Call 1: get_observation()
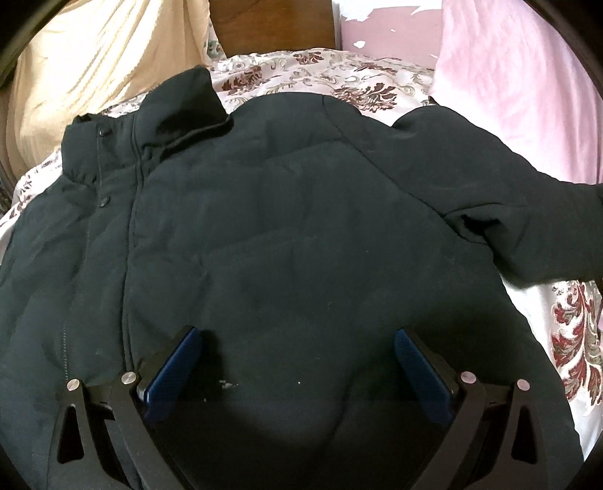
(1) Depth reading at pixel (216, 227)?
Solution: It's about 12.8 centimetres away.
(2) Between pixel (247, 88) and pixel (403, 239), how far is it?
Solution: It's about 49.0 centimetres.
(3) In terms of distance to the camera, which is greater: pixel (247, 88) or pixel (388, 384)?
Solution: Pixel (247, 88) is the farther one.
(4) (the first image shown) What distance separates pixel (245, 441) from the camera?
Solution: Maybe 7.4 centimetres.
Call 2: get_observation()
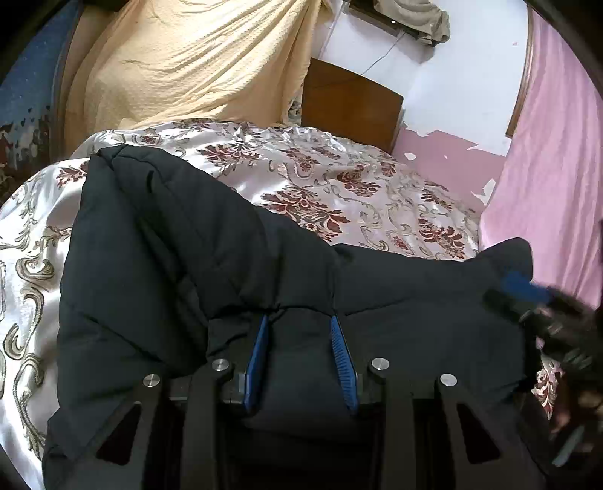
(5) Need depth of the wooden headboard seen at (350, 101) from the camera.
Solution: Depth: 118.7 centimetres.
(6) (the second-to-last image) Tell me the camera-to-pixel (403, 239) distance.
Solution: Pixel (403, 239) sits about 11.8 centimetres away.
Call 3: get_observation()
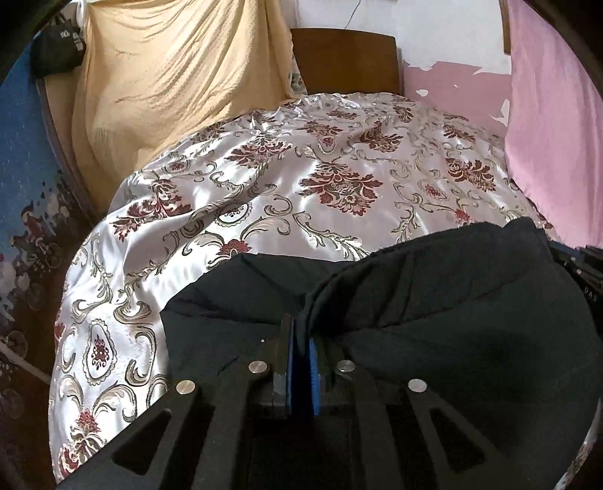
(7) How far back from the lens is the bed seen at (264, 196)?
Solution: 37.9 centimetres, roughly.
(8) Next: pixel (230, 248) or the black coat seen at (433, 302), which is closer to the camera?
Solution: That would be the black coat seen at (433, 302).
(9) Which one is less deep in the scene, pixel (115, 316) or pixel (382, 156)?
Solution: Pixel (115, 316), it seems.
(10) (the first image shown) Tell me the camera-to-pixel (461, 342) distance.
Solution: Approximately 9.0 centimetres.
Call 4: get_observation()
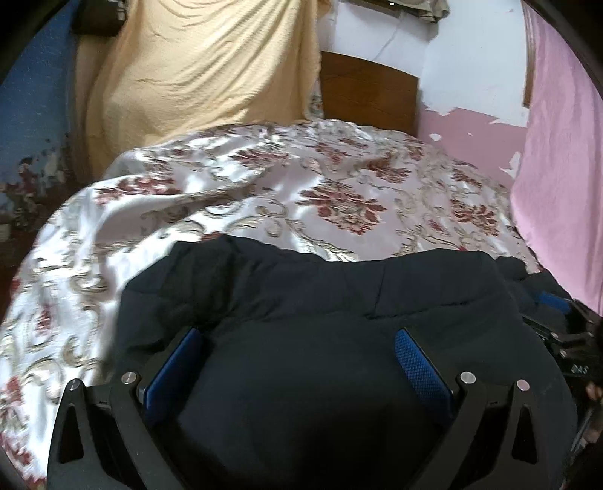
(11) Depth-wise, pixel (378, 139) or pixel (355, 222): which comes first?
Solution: Pixel (355, 222) is nearer the lens.
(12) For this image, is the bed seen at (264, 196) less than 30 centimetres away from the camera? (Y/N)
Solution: N
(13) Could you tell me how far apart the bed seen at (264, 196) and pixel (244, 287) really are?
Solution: ~24.1 centimetres
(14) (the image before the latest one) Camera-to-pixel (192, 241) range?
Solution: About 31.7 centimetres.
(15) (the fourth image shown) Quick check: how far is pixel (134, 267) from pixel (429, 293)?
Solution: They're about 28.7 centimetres apart.
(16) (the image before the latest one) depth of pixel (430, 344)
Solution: Its depth is about 12.9 centimetres.
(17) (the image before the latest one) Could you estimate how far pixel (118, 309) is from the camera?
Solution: 21.9 centimetres.
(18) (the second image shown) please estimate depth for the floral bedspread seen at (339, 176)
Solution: Somewhere near 59.5 centimetres.
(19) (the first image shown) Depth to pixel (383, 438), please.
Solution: Roughly 7.3 centimetres.
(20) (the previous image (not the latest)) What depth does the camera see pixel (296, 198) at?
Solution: Roughly 37.8 centimetres from the viewpoint.
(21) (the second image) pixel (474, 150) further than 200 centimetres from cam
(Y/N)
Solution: N
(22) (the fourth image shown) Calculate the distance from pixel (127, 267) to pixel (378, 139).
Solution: Around 116.8 centimetres.
